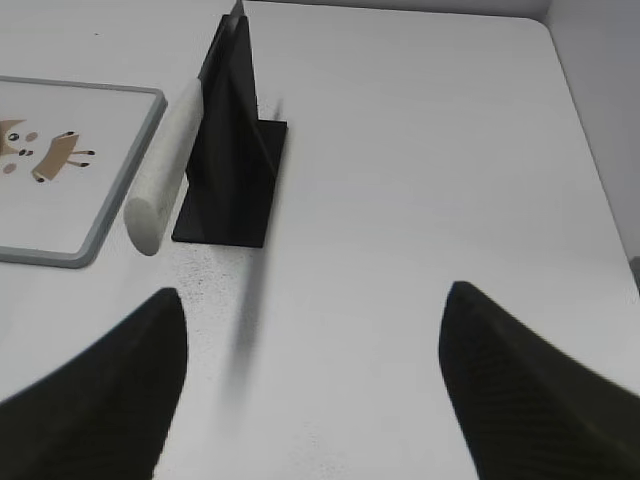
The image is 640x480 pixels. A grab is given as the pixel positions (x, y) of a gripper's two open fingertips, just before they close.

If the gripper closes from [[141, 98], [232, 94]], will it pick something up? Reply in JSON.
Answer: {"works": false, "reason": "slips"}

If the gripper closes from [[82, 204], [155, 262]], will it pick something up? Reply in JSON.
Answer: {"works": false, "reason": "slips"}

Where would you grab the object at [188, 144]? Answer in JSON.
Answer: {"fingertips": [[132, 157], [231, 159]]}

